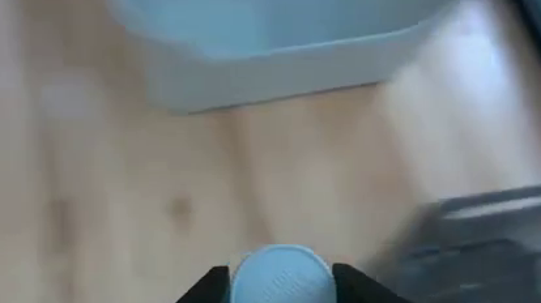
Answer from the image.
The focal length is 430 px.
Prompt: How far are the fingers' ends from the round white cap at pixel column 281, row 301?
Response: The round white cap at pixel column 281, row 301 is 0.013 m away.

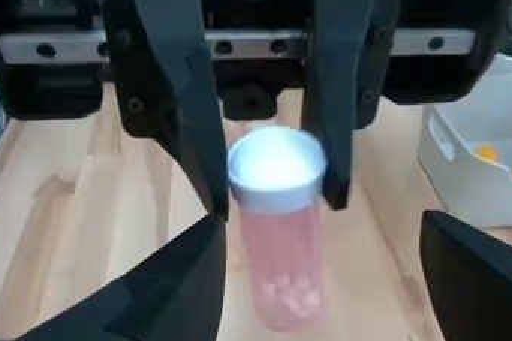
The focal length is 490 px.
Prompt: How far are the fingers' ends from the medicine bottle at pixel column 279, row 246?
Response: The medicine bottle at pixel column 279, row 246 is 0.016 m away.

